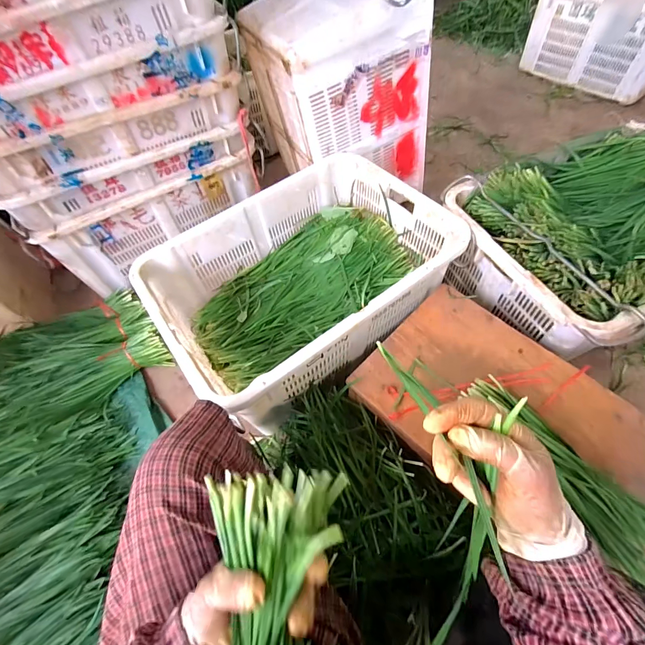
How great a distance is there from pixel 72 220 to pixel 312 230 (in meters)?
0.612

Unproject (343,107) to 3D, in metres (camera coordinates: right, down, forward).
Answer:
(0.054, -0.556, 0.881)

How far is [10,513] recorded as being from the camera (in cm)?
74.6

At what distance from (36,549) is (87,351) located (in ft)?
1.551

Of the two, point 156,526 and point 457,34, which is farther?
point 457,34

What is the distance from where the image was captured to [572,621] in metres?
0.243

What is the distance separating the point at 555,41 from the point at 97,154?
1.987 m

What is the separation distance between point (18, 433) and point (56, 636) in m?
0.452

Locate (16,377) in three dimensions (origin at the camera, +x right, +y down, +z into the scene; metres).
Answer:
(-0.824, 0.148, 0.919)

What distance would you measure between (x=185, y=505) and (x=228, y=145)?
0.890 metres

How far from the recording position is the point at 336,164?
91.7 cm

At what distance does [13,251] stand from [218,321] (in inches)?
28.92

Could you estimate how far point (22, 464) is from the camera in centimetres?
80.4

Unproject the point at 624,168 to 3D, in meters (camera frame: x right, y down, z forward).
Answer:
(0.724, -0.369, 0.817)

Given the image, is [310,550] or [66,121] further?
[66,121]

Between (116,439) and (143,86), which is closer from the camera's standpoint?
(143,86)

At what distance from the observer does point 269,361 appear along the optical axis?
31.57 inches

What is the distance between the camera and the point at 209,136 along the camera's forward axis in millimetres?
872

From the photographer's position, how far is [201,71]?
78.4 cm

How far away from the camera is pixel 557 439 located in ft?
1.878

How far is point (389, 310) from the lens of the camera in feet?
2.491

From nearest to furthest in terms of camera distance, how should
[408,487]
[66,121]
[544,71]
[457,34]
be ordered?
[408,487] < [66,121] < [544,71] < [457,34]

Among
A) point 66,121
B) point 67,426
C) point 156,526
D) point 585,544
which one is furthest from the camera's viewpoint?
point 67,426
